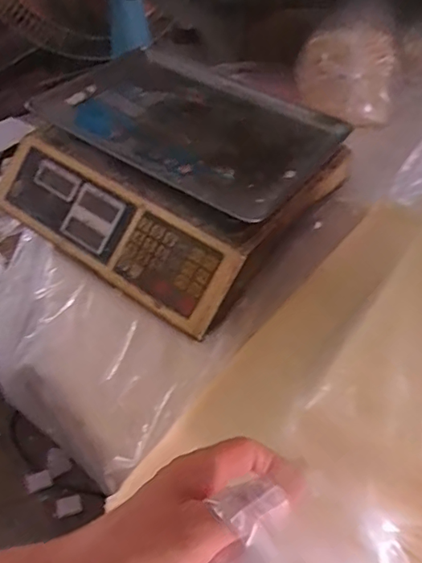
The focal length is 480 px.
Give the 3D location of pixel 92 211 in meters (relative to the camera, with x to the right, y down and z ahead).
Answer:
(-0.137, -0.080, 0.554)

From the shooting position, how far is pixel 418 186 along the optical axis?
25.06 inches

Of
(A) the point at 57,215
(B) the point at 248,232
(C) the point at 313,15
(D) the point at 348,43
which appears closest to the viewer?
(B) the point at 248,232

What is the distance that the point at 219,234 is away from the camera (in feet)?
1.646

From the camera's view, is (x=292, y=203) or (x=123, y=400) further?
(x=292, y=203)

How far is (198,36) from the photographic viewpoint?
3.140 ft

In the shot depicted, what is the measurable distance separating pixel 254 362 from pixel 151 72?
0.437 metres

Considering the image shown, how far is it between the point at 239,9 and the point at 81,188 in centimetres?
61.1

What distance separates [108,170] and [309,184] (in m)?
0.230

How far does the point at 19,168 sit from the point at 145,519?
501 mm

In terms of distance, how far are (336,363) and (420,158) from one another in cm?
40.7

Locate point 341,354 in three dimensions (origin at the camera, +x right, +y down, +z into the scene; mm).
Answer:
(93, 52, 345)

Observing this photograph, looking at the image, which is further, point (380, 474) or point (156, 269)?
point (156, 269)

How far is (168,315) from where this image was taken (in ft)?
1.653

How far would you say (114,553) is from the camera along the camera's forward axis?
21.0cm

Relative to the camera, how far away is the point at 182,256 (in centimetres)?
50.6

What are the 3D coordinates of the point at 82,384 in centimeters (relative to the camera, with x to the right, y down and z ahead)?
(-12.5, 10.0, 46.3)

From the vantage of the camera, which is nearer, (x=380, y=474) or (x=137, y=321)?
(x=380, y=474)

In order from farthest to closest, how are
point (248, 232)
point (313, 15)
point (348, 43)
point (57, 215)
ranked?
1. point (313, 15)
2. point (348, 43)
3. point (57, 215)
4. point (248, 232)

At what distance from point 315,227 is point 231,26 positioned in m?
0.574

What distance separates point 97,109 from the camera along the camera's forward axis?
61.4 cm

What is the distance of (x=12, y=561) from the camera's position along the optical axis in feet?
0.746

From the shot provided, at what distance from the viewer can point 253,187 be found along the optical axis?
0.528 m
